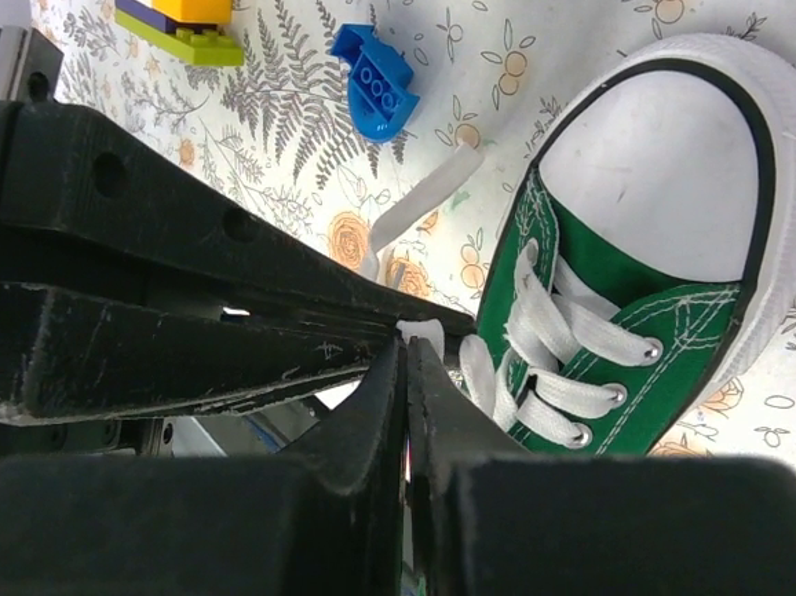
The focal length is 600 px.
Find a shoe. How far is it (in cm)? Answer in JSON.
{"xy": [663, 225], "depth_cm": 16.0}
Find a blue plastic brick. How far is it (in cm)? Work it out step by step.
Pixel: (383, 102)
Endpoints: (360, 25), (394, 135)
Apparent size = √((394 − 360)² + (135 − 25)²) = 115 px
True size ≈ 5.0 cm
Depth = focal length × true size / apparent size = 600 × 5.0 / 115 = 26.1 cm
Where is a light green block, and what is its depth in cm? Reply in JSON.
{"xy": [197, 47], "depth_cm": 32.5}
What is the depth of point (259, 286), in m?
0.129
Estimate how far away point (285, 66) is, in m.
0.321
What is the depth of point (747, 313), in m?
0.163
